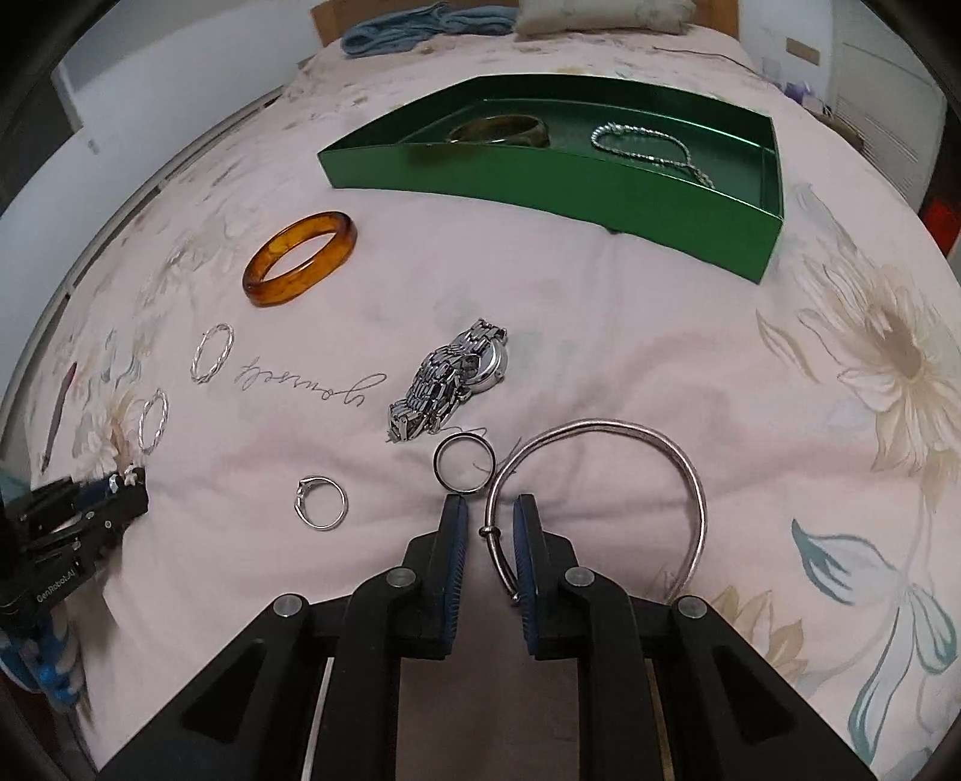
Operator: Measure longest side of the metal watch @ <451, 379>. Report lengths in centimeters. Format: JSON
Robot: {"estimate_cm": 5.3}
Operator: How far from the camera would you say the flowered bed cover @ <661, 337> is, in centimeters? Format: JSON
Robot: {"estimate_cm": 11.7}
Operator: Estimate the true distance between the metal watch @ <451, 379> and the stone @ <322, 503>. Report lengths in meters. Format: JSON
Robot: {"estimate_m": 0.060}
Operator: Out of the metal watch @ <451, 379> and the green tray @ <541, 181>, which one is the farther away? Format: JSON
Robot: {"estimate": "green tray"}
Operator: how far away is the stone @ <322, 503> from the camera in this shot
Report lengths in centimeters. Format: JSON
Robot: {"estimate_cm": 11.1}
